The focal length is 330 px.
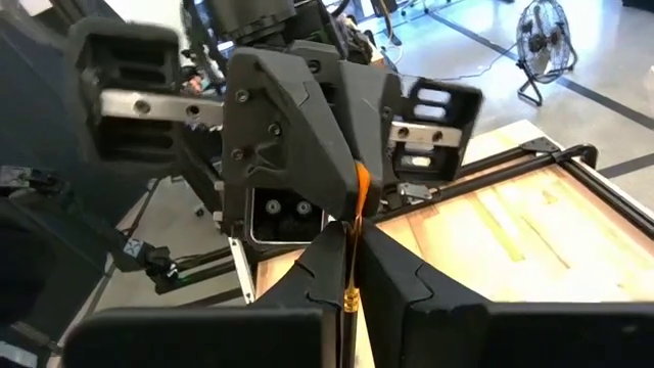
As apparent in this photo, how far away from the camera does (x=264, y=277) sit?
2.537 feet

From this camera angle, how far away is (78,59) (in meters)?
0.121

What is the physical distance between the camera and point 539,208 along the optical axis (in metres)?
0.657

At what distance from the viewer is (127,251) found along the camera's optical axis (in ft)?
2.404

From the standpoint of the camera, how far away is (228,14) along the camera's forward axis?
204 mm

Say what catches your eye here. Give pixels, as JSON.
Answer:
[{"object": "slim handle", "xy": [351, 321]}]

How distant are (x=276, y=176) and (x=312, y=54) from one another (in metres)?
0.055

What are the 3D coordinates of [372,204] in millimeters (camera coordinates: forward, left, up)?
(89, -13, -6)

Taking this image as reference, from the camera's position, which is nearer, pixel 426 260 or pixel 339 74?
pixel 339 74

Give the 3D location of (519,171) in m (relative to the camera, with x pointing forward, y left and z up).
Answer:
(0.733, -0.433, 0.024)

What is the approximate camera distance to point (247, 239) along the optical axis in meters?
0.184

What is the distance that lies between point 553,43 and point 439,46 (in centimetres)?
149.1

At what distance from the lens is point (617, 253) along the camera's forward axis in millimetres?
539

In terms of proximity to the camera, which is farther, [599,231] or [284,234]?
[599,231]

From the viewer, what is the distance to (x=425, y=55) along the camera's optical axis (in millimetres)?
3509

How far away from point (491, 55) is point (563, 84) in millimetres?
826

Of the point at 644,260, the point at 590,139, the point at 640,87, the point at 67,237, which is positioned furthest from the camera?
the point at 67,237

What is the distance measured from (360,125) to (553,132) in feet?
7.765
